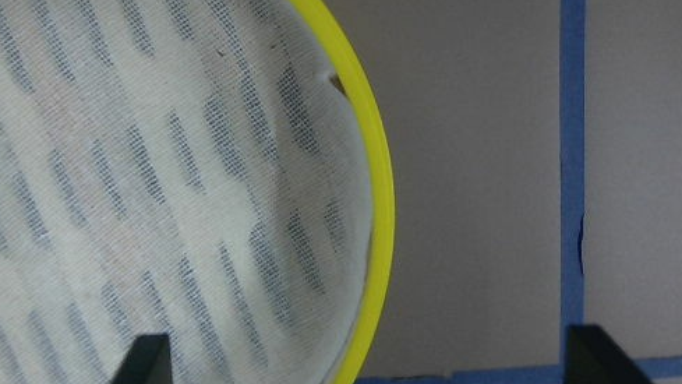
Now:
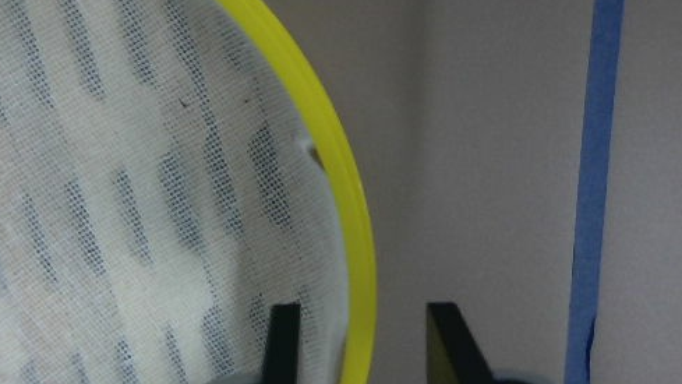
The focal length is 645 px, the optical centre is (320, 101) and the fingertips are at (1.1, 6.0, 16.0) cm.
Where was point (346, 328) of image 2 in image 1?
[371, 227]
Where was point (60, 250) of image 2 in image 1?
[127, 184]
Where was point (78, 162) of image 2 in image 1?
[137, 109]
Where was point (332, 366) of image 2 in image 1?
[361, 261]
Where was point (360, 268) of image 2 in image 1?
[380, 175]
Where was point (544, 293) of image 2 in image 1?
[538, 199]
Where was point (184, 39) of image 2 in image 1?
out of view
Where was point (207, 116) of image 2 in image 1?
[240, 62]
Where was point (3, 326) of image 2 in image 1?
[84, 252]
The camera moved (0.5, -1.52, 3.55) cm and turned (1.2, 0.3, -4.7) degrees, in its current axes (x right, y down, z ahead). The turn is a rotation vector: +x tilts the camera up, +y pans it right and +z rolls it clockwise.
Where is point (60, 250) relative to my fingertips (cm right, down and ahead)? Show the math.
Same point in image 1: (127, 184)
Lens distortion: small
With the camera's turn undone = (127, 184) rotated by (-1.2, -0.3, 4.7) degrees = (116, 182)
Shift in y = 182 - 250 = -68 px
Pixels from centre = 182 - 101 = 81 px
Depth = (focal length * move down - pixels from centre * move ahead) / shift = (645 * (-1.52) - 81 * 3.55) / (-68) = (-980.4 - 287.55) / (-68) = -1267.95 / (-68) = 18.6 cm
Right of the camera = (x - centre x) * depth / focal length = (60 - 320) * 18.6 / 645 = -7.5 cm
Down from the camera = (y - centre y) * depth / focal length = (250 - 101) * 18.6 / 645 = 4.3 cm
Offset = (right, down, depth) - fingertips = (-7.5, 4.3, 18.6) - (1.1, 6.0, 16.0) = (-8.6, -1.7, 2.6) cm
Between the fingers? no
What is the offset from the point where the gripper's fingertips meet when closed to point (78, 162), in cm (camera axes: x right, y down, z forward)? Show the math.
Same point in image 1: (137, 109)
Lens distortion: small
With the camera's turn undone = (137, 109) rotated by (-1.2, -0.3, 4.7) degrees = (133, 107)
Shift in x = 133 - 78 = 55 px
Pixels from centre = 133 - 320 = -187 px
Depth = (focal length * move right - pixels from centre * move ahead) / shift = (645 * 0.5 - (-187) * 3.55) / 55 = (322.5 - (-663.85)) / 55 = 986.35 / 55 = 17.9 cm
Right of the camera = (x - centre x) * depth / focal length = (78 - 320) * 17.9 / 645 = -6.7 cm
Down from the camera = (y - centre y) * depth / focal length = (162 - 101) * 17.9 / 645 = 1.7 cm
Offset = (right, down, depth) - fingertips = (-6.7, 1.7, 17.9) - (1.1, 6.0, 16.0) = (-7.8, -4.3, 1.9) cm
Between the fingers? no
